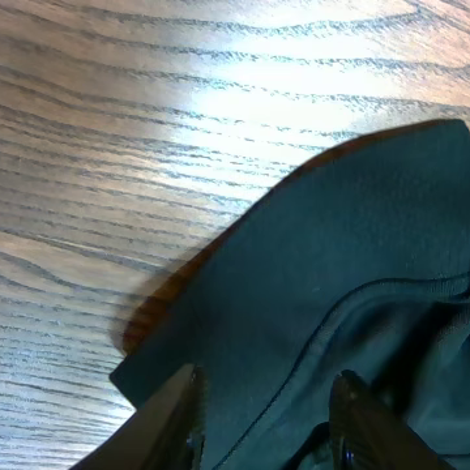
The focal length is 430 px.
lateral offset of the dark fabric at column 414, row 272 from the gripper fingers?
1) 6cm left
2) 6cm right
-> 2
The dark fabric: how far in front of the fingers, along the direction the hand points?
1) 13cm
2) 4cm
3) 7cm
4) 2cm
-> 3
